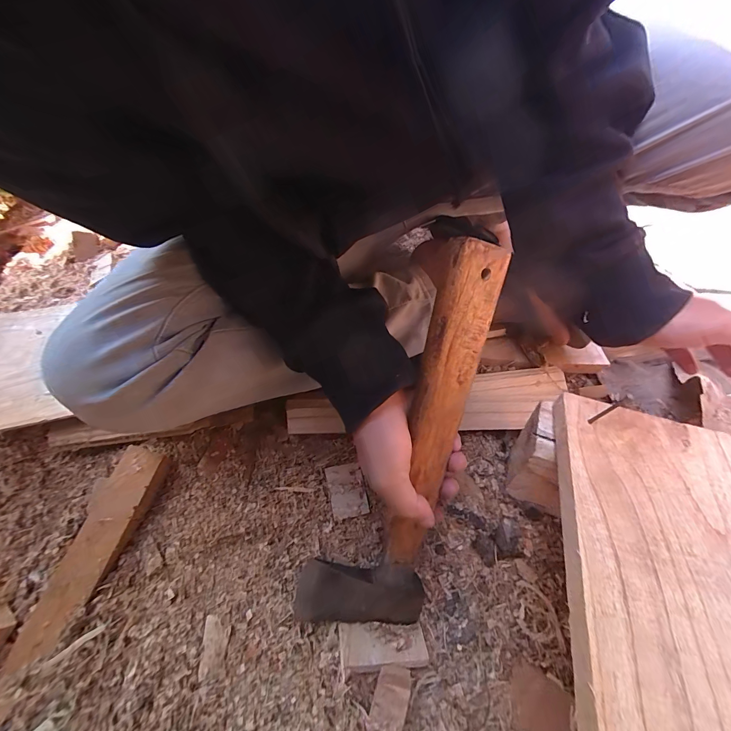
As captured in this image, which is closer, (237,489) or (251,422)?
(237,489)

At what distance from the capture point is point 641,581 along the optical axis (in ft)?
0.68

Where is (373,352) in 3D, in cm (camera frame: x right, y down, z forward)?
(0.6, -1.1, 27.7)

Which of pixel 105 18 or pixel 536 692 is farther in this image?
pixel 536 692

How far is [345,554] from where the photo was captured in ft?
1.07

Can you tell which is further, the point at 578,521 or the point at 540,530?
the point at 540,530

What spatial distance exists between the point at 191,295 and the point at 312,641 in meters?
0.31

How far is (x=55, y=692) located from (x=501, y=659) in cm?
36.5

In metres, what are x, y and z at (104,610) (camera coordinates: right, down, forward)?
(-0.234, 0.219, 0.303)

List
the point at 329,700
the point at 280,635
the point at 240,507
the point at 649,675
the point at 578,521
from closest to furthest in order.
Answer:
the point at 649,675 → the point at 578,521 → the point at 329,700 → the point at 280,635 → the point at 240,507

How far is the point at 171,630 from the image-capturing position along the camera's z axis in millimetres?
302

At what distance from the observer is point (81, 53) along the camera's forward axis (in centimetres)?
19.7

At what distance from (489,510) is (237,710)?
28.1cm

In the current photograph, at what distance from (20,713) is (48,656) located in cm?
3.4

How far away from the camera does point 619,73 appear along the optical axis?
0.784 feet

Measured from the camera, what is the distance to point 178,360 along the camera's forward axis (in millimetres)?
266

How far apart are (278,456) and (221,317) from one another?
0.17 m

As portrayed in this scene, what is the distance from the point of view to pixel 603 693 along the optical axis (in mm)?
172

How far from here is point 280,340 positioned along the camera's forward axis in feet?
0.93

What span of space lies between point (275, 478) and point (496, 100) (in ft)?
1.25

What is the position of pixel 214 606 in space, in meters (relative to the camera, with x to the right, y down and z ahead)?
(-0.142, 0.227, 0.318)

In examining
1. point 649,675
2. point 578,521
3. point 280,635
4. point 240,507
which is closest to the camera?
point 649,675

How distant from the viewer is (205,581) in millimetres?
329
